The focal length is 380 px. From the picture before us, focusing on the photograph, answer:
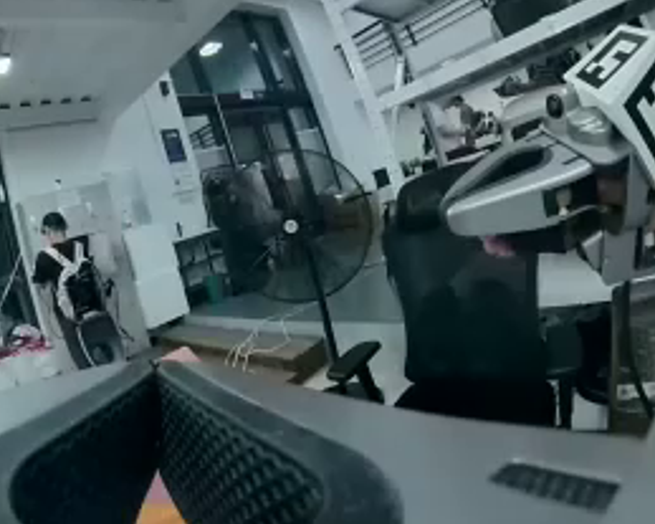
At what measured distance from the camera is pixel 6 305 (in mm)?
2874

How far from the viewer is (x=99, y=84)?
10.272 feet

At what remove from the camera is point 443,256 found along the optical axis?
54.06 inches

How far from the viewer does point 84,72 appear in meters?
2.738

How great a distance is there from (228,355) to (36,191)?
8.197 ft

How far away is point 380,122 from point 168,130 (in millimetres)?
3764

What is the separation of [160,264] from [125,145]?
151.3cm

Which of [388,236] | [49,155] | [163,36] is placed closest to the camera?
[388,236]

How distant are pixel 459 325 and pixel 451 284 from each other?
131 mm

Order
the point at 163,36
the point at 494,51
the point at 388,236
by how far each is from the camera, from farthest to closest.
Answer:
1. the point at 163,36
2. the point at 388,236
3. the point at 494,51

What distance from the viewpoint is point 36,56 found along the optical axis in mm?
2116

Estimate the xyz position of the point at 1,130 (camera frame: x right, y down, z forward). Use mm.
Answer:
(-3108, -1230, 2633)

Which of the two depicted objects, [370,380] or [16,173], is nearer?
[370,380]

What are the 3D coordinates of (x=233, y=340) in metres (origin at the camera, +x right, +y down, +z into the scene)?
(-0.703, 0.638, 3.042)

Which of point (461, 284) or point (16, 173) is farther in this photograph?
point (16, 173)

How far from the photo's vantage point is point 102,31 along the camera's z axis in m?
2.239

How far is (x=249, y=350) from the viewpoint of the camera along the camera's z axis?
9.187 feet

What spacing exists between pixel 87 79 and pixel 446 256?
3519mm

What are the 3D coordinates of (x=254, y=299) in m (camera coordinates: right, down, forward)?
(-0.700, 0.387, 3.847)

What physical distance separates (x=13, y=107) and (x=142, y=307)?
251.9 centimetres

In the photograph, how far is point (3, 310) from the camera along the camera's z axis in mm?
2850

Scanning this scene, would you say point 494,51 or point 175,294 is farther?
point 175,294

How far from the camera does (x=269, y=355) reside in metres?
2.677
